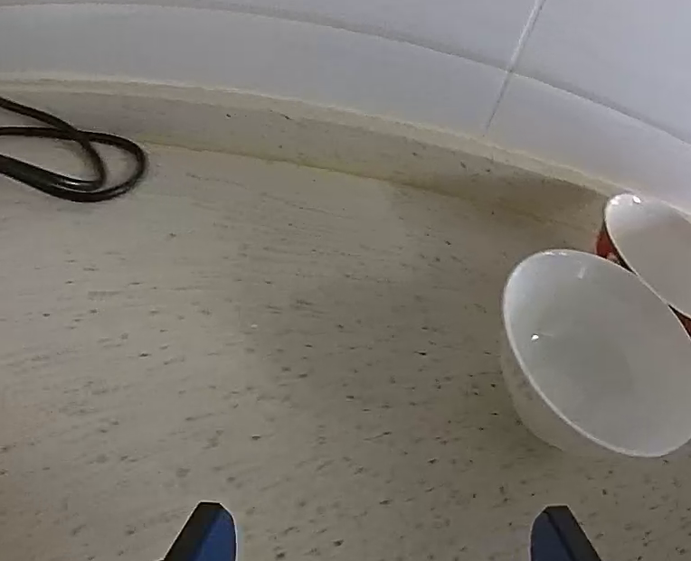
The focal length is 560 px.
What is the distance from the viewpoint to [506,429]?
0.831 feet

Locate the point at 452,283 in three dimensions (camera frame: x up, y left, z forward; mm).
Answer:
(-1, -60, 311)

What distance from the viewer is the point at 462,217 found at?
0.352 metres

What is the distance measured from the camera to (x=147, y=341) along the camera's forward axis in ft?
0.813

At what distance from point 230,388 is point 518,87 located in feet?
0.794

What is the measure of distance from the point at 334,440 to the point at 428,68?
0.219m

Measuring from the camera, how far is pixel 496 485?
23.2 cm

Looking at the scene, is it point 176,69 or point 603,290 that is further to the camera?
point 176,69

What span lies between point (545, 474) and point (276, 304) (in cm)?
15.6

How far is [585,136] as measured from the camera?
13.27 inches

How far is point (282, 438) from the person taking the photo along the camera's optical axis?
22.9 cm

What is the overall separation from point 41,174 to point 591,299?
0.315 metres

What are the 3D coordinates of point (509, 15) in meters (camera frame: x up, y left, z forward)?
(0.155, -0.090, 0.285)

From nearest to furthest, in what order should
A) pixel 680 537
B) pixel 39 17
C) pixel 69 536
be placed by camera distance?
pixel 69 536
pixel 680 537
pixel 39 17

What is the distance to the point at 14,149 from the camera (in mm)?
316

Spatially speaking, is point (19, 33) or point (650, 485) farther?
point (19, 33)

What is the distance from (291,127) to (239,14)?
80 mm

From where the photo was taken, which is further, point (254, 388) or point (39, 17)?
point (39, 17)

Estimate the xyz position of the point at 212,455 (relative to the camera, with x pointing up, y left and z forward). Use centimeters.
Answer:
(-7.1, 5.6, 21.6)

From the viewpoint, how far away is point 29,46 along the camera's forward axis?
11.63 inches

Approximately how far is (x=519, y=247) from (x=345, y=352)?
148 mm

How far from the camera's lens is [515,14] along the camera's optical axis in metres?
0.284

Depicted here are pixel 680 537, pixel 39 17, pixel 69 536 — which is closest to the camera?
pixel 69 536
